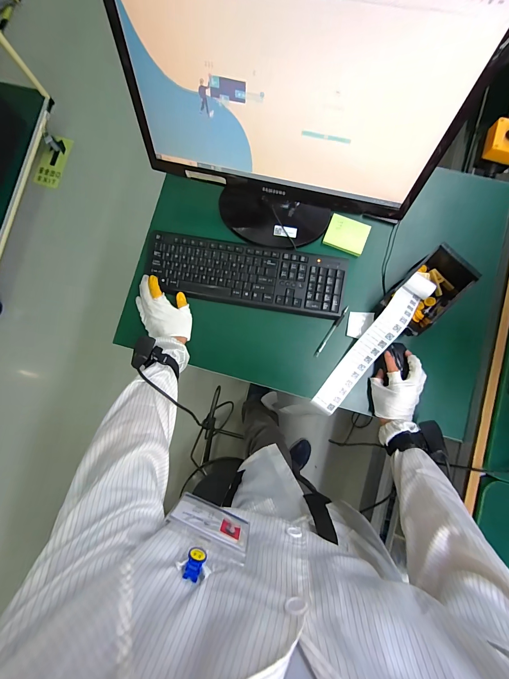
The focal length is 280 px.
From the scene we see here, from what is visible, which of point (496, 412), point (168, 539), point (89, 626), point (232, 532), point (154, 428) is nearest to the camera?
point (89, 626)

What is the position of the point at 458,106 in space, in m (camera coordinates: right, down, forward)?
(0.260, -0.297, 0.362)

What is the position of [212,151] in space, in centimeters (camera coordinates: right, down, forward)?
(-7.4, -32.9, 49.8)

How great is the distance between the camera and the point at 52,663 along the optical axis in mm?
171

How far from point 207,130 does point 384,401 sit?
57.0cm

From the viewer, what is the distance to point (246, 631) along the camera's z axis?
206 mm

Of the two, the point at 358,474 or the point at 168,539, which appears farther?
the point at 358,474

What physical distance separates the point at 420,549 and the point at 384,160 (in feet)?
1.843

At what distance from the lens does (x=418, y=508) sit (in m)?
0.406

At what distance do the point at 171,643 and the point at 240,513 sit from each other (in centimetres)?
18.3

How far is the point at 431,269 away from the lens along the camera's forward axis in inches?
22.77

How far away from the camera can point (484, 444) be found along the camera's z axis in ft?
1.692

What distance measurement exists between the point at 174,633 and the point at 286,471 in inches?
17.42

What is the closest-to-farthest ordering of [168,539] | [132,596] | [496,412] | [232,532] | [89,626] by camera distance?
[89,626], [132,596], [168,539], [232,532], [496,412]

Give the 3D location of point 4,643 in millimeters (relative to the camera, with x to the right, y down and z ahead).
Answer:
(-162, 197, 183)

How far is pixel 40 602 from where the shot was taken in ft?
0.659

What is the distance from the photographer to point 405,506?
42.1 centimetres

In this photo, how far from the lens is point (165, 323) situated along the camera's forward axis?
0.565 metres

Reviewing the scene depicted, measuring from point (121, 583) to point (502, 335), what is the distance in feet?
2.211

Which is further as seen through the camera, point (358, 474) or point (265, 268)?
point (358, 474)

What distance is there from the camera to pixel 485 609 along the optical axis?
0.284 metres

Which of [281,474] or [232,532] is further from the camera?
[281,474]

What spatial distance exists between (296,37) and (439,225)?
463 millimetres
